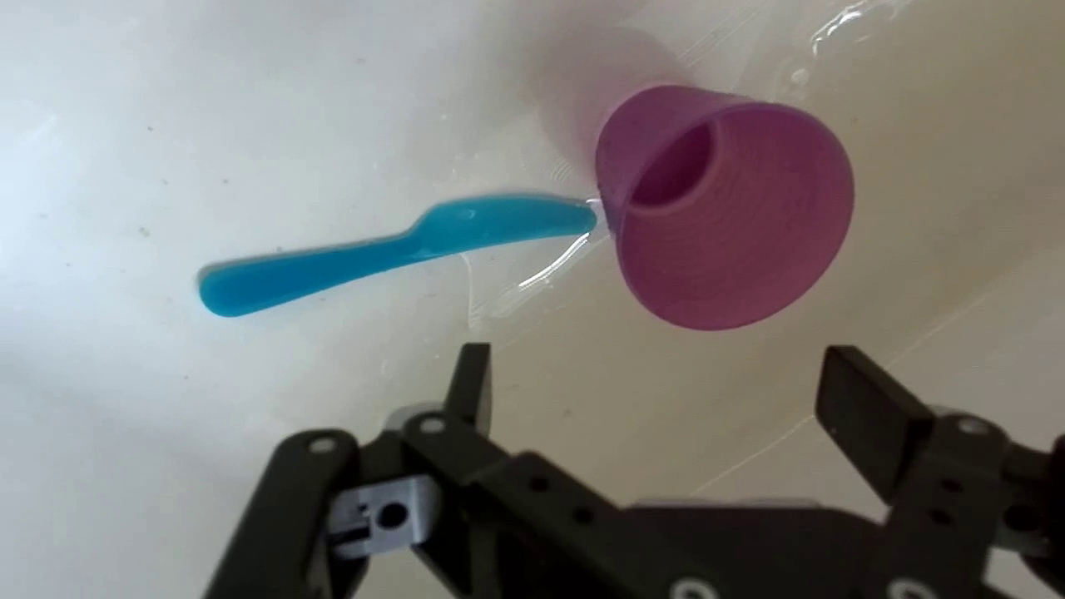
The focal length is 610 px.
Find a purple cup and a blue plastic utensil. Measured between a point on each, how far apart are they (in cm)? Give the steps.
Purple cup: at (722, 167), depth ~ 25.9 cm
Blue plastic utensil: at (463, 225), depth ~ 26.6 cm
Offset across the image ~ 11.3 cm
Depth offset = 26.6 - 25.9 = 0.7 cm
Distance = sqrt(offset across the image**2 + depth offset**2) = sqrt(11.3**2 + 0.7**2) = 11.3 cm
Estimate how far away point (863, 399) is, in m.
0.138
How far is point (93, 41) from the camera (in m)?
0.212
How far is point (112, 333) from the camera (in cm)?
26.8
